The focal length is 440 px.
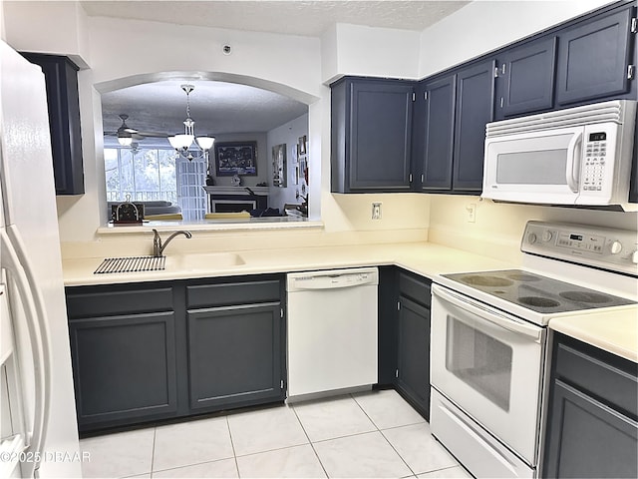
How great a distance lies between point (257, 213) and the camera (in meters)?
7.16

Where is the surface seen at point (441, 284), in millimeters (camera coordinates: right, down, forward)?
(607, 226, 2197)

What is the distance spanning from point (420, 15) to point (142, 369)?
254 cm

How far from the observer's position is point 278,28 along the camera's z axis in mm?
2787

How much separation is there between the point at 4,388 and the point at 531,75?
2.31m

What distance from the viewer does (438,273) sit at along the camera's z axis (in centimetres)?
228

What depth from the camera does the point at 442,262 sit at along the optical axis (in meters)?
2.58

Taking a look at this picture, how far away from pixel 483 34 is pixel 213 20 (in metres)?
1.55

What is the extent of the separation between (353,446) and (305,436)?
263 millimetres

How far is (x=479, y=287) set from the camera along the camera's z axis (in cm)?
200

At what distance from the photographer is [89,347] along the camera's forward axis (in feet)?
7.39

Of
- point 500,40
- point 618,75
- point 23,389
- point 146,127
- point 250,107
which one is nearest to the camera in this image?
point 23,389

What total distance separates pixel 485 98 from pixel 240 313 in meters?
1.75

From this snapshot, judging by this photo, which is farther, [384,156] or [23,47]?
[384,156]

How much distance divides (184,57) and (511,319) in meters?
2.38

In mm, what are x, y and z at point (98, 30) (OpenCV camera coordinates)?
(-1299, -1228, 2598)

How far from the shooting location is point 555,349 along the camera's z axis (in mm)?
1591

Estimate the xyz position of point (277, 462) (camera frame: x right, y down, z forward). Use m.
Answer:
(-0.20, 1.08, 2.14)

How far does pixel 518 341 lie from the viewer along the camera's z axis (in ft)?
5.56

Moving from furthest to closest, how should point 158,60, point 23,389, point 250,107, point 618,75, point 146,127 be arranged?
point 146,127, point 250,107, point 158,60, point 618,75, point 23,389

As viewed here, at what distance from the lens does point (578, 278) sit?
6.72 feet

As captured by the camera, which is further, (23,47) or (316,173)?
(316,173)

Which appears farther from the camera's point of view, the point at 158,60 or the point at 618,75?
the point at 158,60
